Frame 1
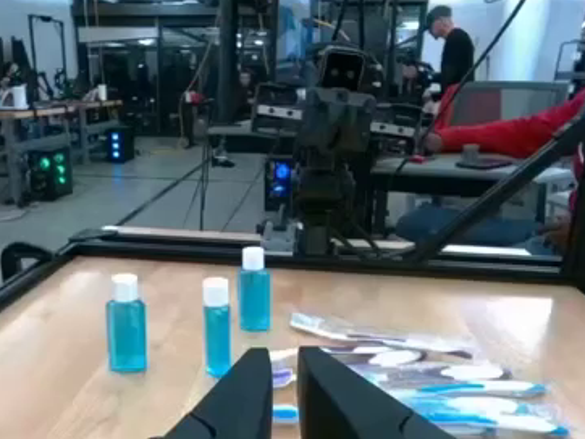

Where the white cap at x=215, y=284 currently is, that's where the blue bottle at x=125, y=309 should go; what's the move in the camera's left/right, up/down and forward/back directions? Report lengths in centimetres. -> 8.0 cm to the right; 2.2 cm up; 1.0 cm back.
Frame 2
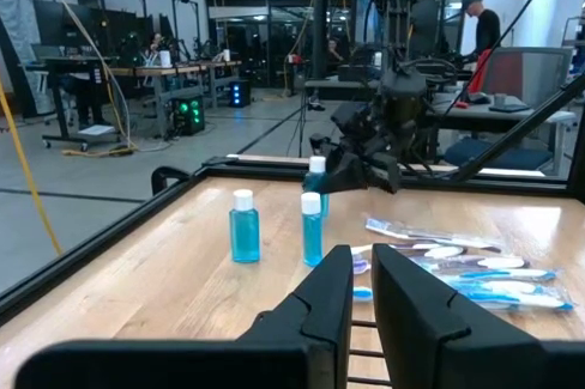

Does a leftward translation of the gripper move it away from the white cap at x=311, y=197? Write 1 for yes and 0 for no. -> 0
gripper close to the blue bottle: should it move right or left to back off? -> Right.
